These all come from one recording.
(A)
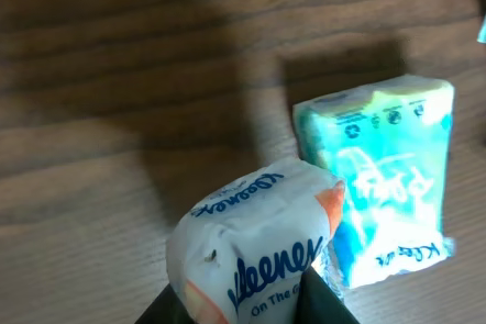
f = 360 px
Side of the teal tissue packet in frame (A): right.
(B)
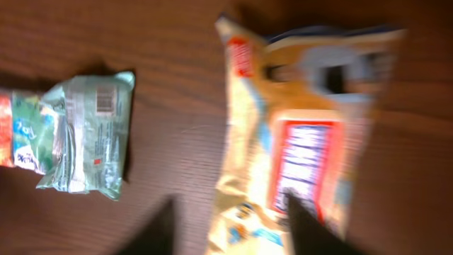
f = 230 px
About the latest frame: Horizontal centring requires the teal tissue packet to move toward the right.
